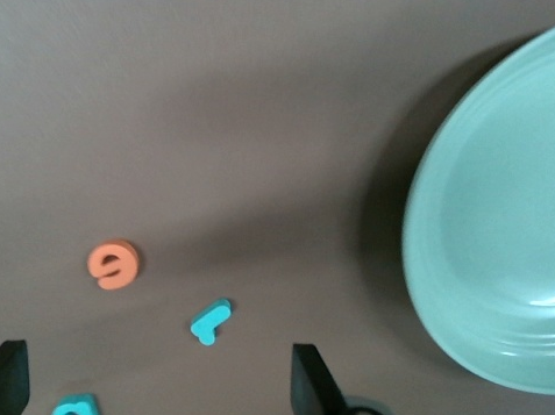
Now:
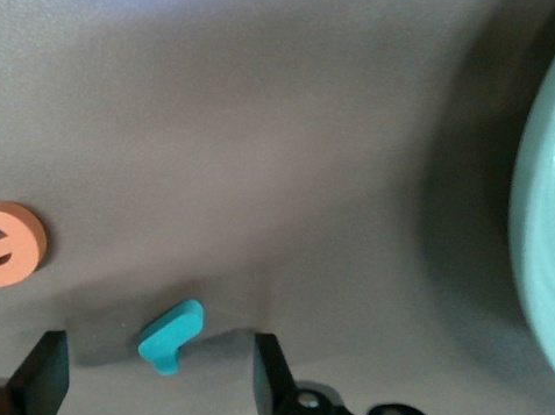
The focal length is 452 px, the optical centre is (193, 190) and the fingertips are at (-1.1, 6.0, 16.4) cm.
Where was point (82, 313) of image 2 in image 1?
[158, 305]
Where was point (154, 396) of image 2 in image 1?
[198, 360]
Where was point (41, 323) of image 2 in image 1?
[133, 312]
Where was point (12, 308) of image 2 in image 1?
[117, 302]
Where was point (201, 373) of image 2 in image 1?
[228, 344]
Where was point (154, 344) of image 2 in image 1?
[200, 325]
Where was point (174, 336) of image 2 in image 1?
[213, 320]
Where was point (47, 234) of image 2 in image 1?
[140, 258]
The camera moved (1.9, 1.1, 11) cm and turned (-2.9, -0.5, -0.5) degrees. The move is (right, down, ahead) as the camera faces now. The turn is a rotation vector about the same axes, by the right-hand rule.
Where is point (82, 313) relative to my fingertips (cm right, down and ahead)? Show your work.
In image 1: (158, 305)
Lens distortion: small
Without the rotation = (158, 305) rotated by (2.9, 0.5, 0.5) degrees = (161, 281)
Shift in x = 161 - 82 = 79 px
Pixels from centre = 161 - 193 = -32 px
Depth = (focal length * move right - pixels from centre * move ahead) / shift = (452 * 1.9 - (-32) * 11) / 79 = (858.8 - (-352)) / 79 = 1210.8 / 79 = 15.3 cm
Right of the camera = (x - centre x) * depth / focal length = (82 - 193) * 15.3 / 452 = -3.8 cm
Down from the camera = (y - centre y) * depth / focal length = (313 - 190) * 15.3 / 452 = 4.2 cm
Offset = (right, down, depth) - fingertips = (-3.8, 4.2, 15.3) - (-1.1, 6.0, 16.4) = (-2.7, -1.8, -1.1) cm
Between the fingers? no
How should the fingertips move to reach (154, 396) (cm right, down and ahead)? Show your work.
In image 1: (198, 360)
Lens distortion: small
Without the rotation = (198, 360) rotated by (2.9, 0.5, 0.5) degrees = (200, 334)
Shift in y = 334 - 396 = -62 px
Pixels from centre = 334 - 190 = 144 px
Depth = (focal length * move down - pixels from centre * move ahead) / shift = (452 * 1.1 - 144 * 11) / (-62) = (497.2 - 1584) / (-62) = -1086.8 / (-62) = 17.5 cm
Right of the camera = (x - centre x) * depth / focal length = (154 - 193) * 17.5 / 452 = -1.5 cm
Down from the camera = (y - centre y) * depth / focal length = (396 - 190) * 17.5 / 452 = 8.0 cm
Offset = (right, down, depth) - fingertips = (-1.5, 8.0, 17.5) - (-1.1, 6.0, 16.4) = (-0.4, 2.0, 1.1) cm
Between the fingers? no
